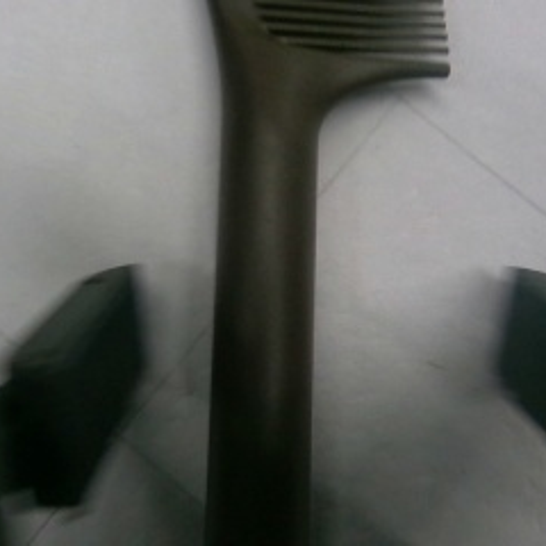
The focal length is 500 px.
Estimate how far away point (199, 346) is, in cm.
10.4
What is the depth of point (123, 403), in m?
0.078
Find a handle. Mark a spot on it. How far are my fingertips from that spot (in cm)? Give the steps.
Where the fingertips would meet: pixel (313, 301), depth ≈ 11.2 cm
Handle: pixel (255, 515), depth ≈ 7.9 cm
Ahead = object depth - fingertip depth = 7.9 - 11.2 = -3.3 cm
Right of the fingertips ≈ -1.2 cm
Down from the fingertips ≈ 3.2 cm
Total distance = √(ahead² + right² + down²) = √((-3.3)² + (-1.2)² + 3.2²) = 4.8 cm
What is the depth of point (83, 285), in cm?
8.0
